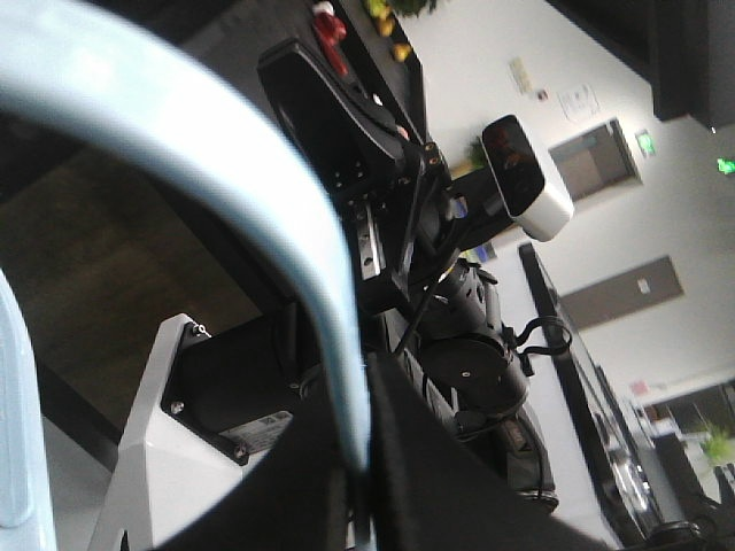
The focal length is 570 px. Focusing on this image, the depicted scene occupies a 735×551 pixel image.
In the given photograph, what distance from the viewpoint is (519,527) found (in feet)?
0.200

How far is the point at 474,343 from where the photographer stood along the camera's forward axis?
377 millimetres

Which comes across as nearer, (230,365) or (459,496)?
(459,496)

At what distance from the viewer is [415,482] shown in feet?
0.233

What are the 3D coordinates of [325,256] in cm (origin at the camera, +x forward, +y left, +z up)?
(7.4, 0.4, 0.0)

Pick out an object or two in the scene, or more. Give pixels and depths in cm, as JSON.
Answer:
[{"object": "pale blue handle", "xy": [236, 162], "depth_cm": 6.2}]

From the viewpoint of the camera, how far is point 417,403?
0.091 metres

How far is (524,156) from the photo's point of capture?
0.290 m

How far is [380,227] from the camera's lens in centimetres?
27.3

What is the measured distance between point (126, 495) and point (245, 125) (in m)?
0.396

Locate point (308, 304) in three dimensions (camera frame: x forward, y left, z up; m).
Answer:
(0.077, 0.006, -0.007)

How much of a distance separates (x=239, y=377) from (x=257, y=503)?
0.363 m

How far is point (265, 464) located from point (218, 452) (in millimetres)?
403

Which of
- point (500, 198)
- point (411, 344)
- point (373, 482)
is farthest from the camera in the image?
point (411, 344)

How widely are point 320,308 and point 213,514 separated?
28mm

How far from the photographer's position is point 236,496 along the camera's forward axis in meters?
0.072

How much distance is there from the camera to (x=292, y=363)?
38.5 cm
